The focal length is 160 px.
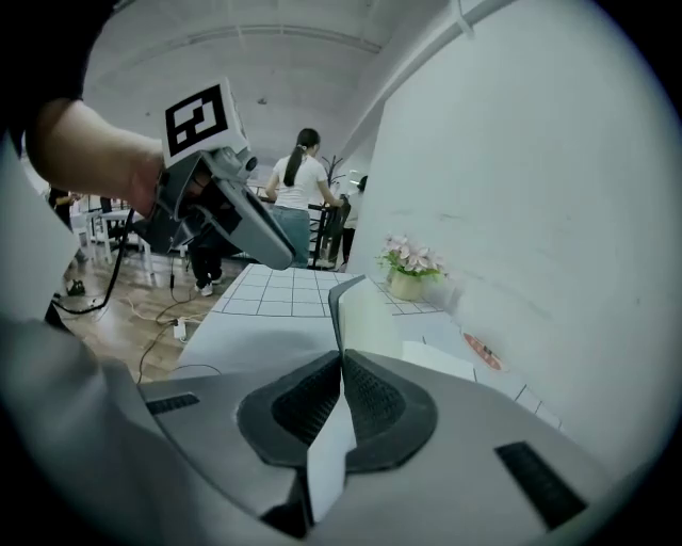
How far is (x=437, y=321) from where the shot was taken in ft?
1.26

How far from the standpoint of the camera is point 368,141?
2.14m

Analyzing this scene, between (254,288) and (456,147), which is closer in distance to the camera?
(254,288)

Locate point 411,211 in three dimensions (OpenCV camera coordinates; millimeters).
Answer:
(326, -280, 697)

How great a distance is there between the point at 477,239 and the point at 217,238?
0.58 meters

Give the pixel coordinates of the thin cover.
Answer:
(357, 314)

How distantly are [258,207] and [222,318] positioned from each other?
0.714ft

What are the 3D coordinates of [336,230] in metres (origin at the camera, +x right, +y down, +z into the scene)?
(-0.111, -0.686, 2.686)

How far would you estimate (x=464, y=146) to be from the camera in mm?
405

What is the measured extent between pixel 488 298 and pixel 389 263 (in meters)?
0.29

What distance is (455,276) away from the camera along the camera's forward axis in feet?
1.46

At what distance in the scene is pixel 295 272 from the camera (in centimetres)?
51.0

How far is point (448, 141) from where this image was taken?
0.47 meters

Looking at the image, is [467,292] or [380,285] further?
[380,285]

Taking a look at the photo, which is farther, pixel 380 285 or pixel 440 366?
pixel 380 285

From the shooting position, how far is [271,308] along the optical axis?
1.034ft

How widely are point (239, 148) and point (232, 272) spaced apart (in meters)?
2.31

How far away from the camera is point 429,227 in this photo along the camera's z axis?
57.4 cm
